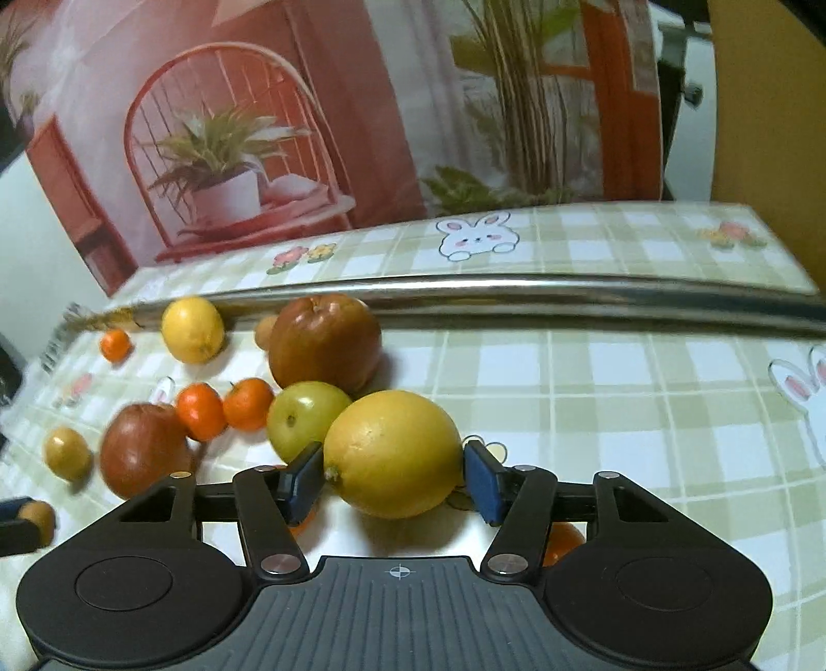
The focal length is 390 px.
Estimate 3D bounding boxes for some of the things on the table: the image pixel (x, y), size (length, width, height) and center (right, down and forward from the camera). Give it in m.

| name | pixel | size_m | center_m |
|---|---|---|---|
| yellow round fruit | [390, 454] | [0.047, 0.036, 0.065] | [-0.002, 0.056, 0.143] |

